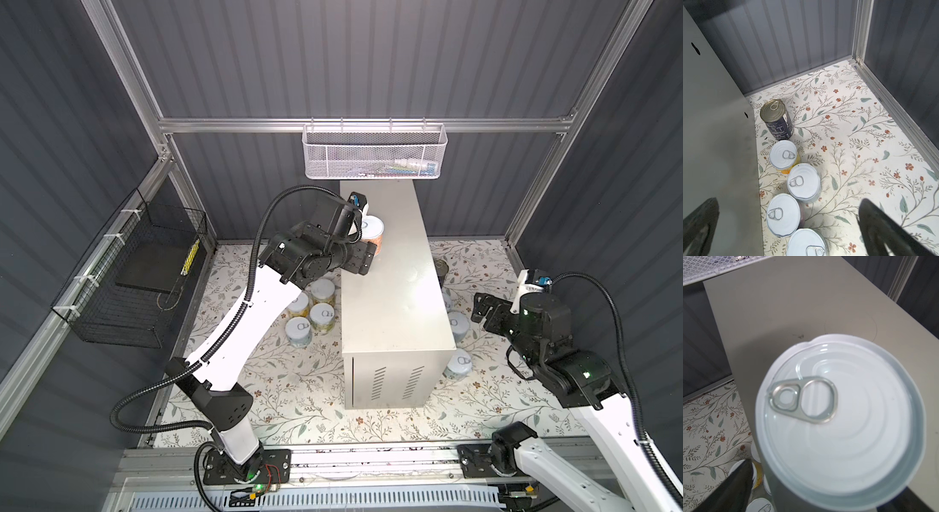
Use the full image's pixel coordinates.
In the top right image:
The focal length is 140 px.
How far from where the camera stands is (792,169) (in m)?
0.342

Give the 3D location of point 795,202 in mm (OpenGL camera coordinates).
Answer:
(-36, -148, -307)

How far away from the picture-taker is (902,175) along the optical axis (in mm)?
373

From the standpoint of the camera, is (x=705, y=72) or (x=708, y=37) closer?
(x=705, y=72)

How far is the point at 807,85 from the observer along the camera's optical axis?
0.570m

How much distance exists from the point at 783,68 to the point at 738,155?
0.411 meters

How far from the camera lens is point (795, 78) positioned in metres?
0.618

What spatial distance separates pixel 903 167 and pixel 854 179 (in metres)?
0.115

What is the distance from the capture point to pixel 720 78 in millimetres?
335

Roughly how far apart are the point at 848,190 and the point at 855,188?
0.016 meters

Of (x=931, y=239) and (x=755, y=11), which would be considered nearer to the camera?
(x=931, y=239)

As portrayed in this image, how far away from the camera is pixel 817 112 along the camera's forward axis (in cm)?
49.5

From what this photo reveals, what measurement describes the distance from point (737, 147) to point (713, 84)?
0.148m

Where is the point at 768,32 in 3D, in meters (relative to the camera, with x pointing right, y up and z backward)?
(-0.150, 0.310, -0.474)

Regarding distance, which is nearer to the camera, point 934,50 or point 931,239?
point 931,239

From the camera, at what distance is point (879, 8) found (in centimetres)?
46.9

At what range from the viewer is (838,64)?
0.606m
